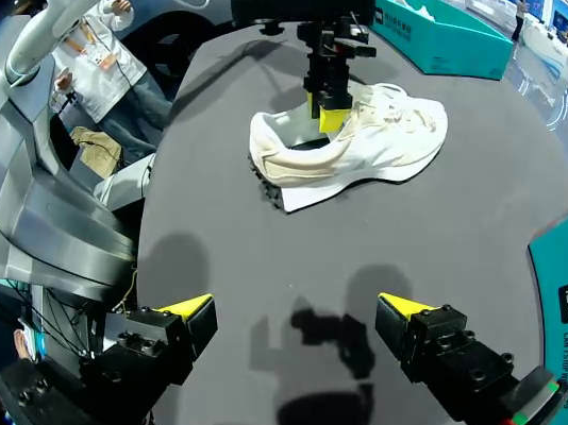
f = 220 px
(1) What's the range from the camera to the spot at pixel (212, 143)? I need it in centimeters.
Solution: 38.7 centimeters
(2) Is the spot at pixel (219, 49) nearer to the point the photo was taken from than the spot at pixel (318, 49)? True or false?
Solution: false
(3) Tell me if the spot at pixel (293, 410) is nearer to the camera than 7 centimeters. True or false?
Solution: false
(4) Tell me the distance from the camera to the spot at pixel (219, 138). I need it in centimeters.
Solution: 38.9 centimeters
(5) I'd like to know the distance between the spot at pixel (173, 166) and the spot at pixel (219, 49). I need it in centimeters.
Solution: 55.7 centimeters
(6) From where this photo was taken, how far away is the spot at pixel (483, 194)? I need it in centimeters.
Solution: 23.1 centimeters
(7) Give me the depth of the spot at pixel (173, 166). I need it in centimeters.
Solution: 38.9 centimeters
